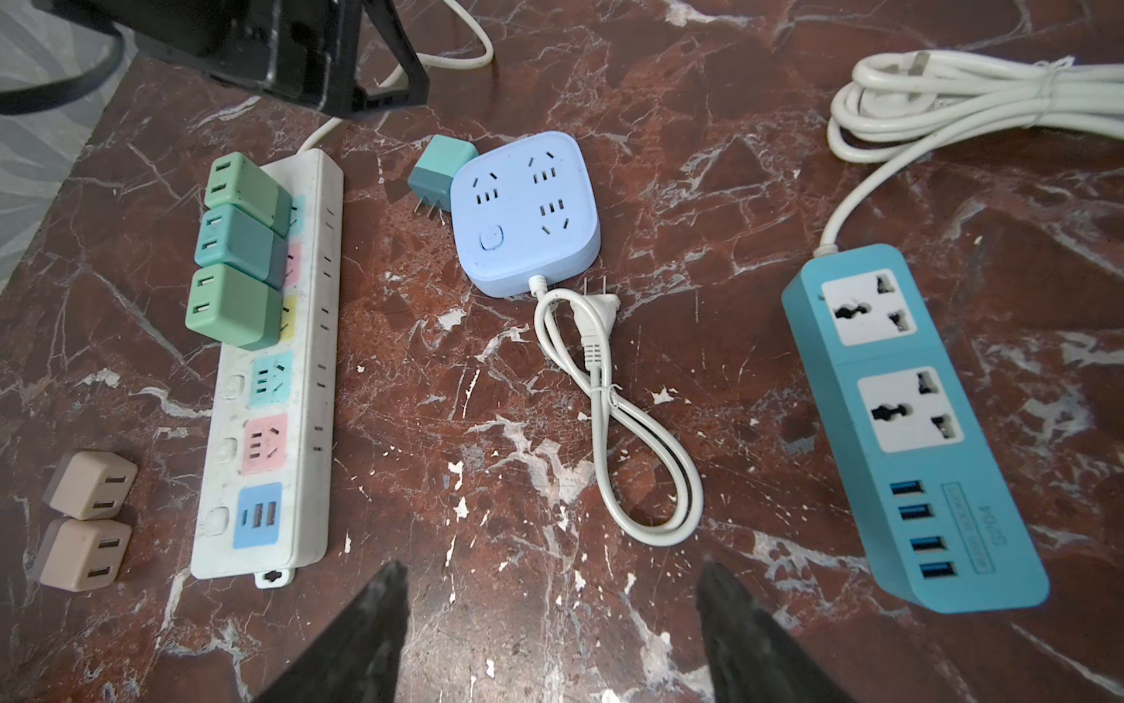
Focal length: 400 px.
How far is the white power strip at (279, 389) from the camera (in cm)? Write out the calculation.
Real span ~ 30.3 cm
Edges: (255, 580), (311, 150)
Apparent span = sqrt((311 - 255)**2 + (580 - 150)**2) = 434 px
Distance from the camera = focal length * real span / apparent span = 400 * 30.3 / 434 = 27.9 cm
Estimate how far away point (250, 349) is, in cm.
28.2
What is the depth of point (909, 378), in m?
0.19
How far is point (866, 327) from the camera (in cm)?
19.9
